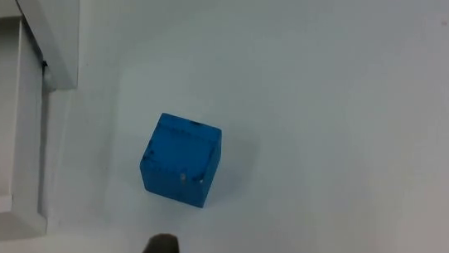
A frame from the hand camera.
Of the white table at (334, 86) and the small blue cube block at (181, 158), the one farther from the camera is the white table.
